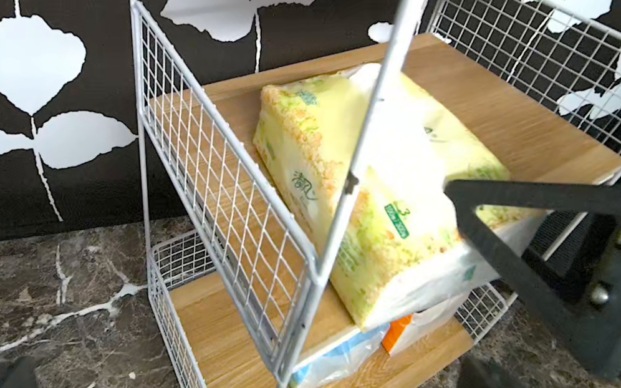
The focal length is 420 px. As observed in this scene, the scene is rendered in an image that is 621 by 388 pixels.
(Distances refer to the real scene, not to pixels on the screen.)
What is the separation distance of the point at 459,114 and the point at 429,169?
0.427ft

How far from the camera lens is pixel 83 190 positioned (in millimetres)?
479

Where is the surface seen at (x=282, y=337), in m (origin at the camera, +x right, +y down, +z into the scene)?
(-0.013, 0.054, 0.179)

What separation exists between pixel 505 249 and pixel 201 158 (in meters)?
0.16

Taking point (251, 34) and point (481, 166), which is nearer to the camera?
point (481, 166)

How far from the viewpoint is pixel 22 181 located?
1.439ft

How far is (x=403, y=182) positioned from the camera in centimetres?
20.8

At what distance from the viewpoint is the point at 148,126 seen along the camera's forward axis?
0.28 m

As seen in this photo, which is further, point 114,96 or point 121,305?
point 121,305

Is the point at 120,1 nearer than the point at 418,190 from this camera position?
No

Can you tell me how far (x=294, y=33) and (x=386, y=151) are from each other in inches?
10.25

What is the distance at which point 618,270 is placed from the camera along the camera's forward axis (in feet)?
0.54

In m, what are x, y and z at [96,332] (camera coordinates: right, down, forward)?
(-0.217, 0.129, 0.413)

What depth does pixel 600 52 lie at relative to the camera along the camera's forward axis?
64.9 cm

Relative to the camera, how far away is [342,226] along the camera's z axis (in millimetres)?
135

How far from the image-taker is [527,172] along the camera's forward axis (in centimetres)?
29.5

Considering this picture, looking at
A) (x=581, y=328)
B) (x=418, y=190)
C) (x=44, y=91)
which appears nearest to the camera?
(x=581, y=328)

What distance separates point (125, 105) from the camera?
1.391 ft

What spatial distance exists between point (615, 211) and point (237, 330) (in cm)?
35.0

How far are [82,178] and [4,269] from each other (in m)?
0.12

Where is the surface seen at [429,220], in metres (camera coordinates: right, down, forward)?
(0.051, 0.010, 0.199)

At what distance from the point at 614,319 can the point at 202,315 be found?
1.171 ft

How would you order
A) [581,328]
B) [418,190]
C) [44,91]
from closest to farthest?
[581,328], [418,190], [44,91]
